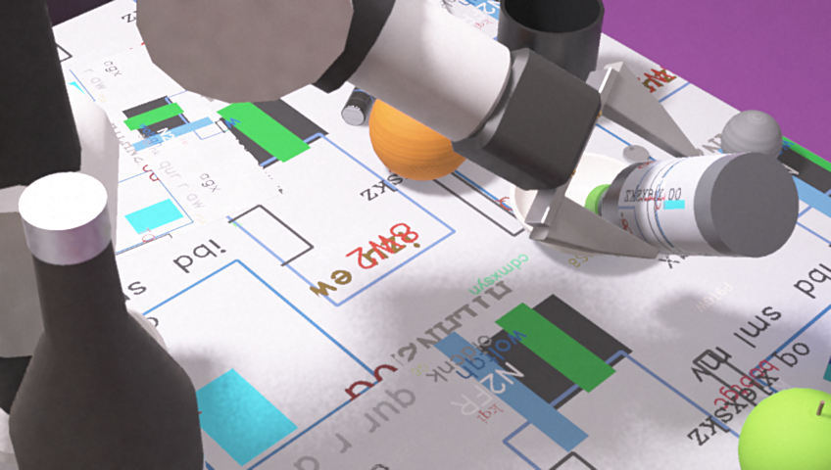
[request] What's the distance to the bottle at (704,205) from the camera position, in mm? Roughly is fine. Spell it out.
[reply] six hundred eighty millimetres
[request] What's the distance to the ball at (752,134) from the camera position, in mm? Roughly is fine. Spell it out.
[reply] nine hundred forty-eight millimetres
[request] What's the distance to the spot at pixel (408,70) from the camera position, in mm? Roughly is fine. Spell it out.
[reply] six hundred seventy-one millimetres
[request] What's the distance to the spot at pixel (601,267) from the camera position, in mm? Roughly is fine. Spell it out.
[reply] nine hundred millimetres
[request] What's the distance to the spot at pixel (341,350) from the camera position, in mm? Roughly is fine. Spell it out.
[reply] eight hundred forty millimetres
[request] What's the distance to the spot at pixel (82,6) from the camera position, in mm? Roughly is fine. Spell it out.
[reply] two thousand three hundred sixty-six millimetres
[request] Next, the distance between the ball at (752,134) and the bottle at (704,205). Give it in mm. Roughly is fine. Spell it out.
[reply] two hundred eighty-eight millimetres
[request] Is the spot at pixel (295,205) less than 500 millimetres away from where the picture was taken? Answer yes or no.
[reply] no
